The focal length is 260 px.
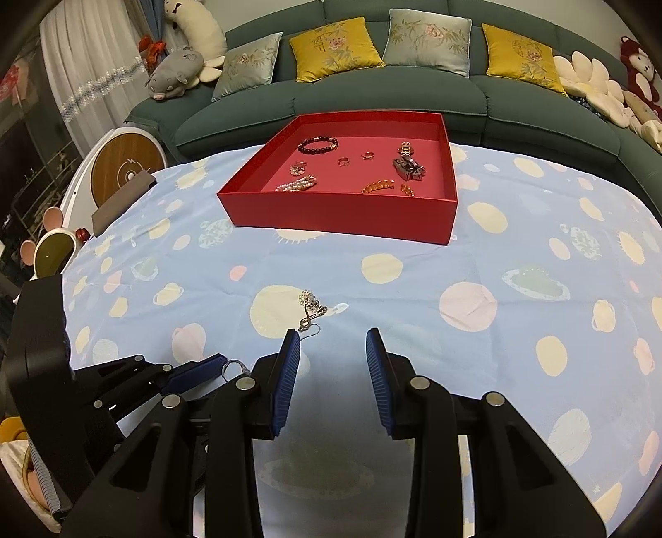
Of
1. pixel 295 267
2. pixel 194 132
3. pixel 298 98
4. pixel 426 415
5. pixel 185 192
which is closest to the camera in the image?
pixel 426 415

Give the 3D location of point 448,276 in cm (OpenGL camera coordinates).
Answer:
(9.7, -0.6, -19.6)

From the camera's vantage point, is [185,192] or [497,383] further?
[185,192]

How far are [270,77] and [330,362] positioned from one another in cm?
139.2

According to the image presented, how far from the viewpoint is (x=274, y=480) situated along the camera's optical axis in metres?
0.12

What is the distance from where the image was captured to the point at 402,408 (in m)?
0.07

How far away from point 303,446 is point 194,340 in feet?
0.44

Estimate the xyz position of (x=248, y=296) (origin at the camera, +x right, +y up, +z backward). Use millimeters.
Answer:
(-74, -26, -221)

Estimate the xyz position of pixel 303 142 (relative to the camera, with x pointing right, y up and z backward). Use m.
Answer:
(-0.048, 0.216, -0.398)

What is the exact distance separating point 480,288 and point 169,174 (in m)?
0.66

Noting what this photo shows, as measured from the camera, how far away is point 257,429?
0.06 metres

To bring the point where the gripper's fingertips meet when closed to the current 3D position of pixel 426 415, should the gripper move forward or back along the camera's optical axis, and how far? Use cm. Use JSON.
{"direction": "back", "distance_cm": 6.7}

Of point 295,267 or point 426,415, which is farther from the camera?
point 295,267

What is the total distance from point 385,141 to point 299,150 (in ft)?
0.47

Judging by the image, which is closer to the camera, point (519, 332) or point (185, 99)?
point (519, 332)

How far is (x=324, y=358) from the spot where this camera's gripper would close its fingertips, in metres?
0.05

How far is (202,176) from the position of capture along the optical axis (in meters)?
0.41

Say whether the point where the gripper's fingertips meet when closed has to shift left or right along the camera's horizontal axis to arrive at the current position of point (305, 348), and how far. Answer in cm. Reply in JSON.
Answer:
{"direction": "left", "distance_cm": 2.0}

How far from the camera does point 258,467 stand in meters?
0.13

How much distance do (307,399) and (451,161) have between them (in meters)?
0.25

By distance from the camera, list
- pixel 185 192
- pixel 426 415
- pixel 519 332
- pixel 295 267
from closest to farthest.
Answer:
pixel 426 415
pixel 519 332
pixel 295 267
pixel 185 192

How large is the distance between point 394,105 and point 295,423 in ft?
2.94

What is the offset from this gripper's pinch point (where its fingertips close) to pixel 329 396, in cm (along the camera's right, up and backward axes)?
(-0.3, -4.9, -2.6)

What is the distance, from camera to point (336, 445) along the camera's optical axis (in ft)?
0.44

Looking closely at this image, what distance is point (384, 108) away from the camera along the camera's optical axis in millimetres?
729

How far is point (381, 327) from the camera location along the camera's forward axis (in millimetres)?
181

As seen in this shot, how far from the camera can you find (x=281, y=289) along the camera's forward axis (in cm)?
22.0
